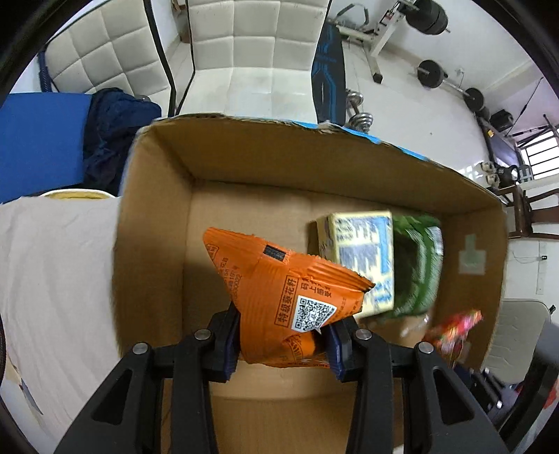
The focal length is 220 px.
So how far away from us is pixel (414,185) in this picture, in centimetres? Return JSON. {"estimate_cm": 15.4}
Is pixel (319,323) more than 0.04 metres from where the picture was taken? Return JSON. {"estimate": true}
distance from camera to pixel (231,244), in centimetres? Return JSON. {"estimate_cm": 8.9}
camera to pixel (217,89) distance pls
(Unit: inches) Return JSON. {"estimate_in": 20.1}
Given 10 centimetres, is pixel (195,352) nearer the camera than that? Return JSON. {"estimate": true}
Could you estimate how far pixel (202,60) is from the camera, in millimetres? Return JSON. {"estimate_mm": 459}
